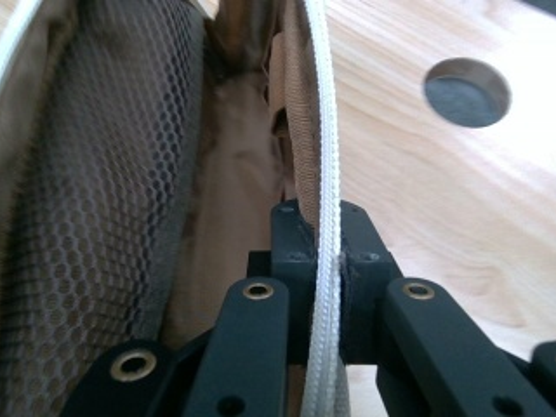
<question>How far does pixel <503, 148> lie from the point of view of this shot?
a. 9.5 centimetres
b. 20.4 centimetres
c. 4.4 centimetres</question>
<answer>b</answer>
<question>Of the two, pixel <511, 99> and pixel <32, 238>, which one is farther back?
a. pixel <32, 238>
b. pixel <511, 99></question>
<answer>b</answer>
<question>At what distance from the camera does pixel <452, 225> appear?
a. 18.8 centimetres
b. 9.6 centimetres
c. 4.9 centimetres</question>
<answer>a</answer>
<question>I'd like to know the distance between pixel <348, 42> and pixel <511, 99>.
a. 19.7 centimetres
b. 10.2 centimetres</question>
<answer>b</answer>
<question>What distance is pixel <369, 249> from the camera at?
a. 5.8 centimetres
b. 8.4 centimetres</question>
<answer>b</answer>
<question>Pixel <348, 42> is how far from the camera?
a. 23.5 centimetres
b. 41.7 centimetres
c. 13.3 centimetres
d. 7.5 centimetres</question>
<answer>a</answer>
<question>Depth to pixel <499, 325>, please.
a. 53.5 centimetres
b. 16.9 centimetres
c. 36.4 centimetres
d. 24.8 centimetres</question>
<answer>b</answer>
